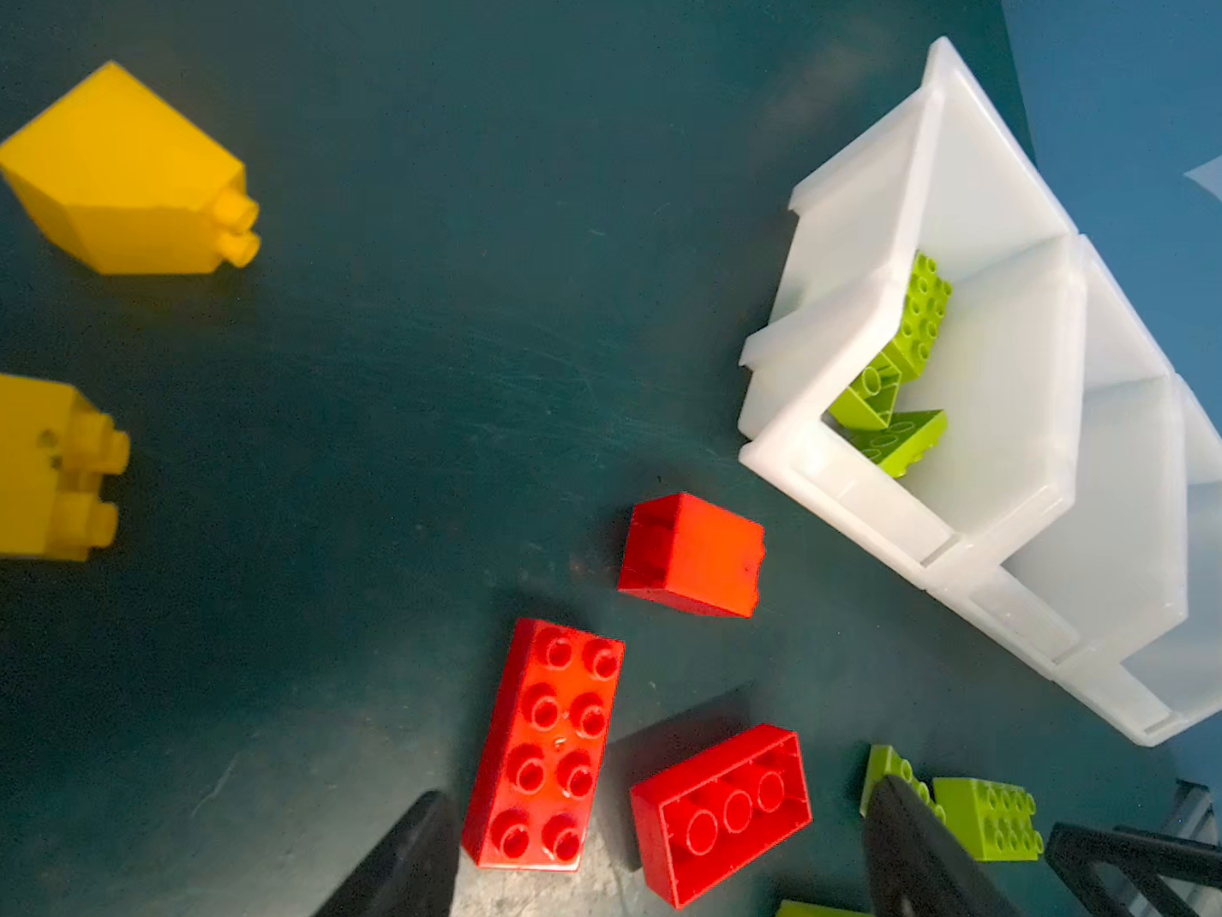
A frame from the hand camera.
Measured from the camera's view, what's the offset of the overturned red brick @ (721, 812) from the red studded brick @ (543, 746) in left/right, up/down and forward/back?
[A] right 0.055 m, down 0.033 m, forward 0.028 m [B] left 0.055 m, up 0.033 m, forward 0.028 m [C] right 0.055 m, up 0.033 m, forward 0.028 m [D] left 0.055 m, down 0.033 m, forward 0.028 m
A
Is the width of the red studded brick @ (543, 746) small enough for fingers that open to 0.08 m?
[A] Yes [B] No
A
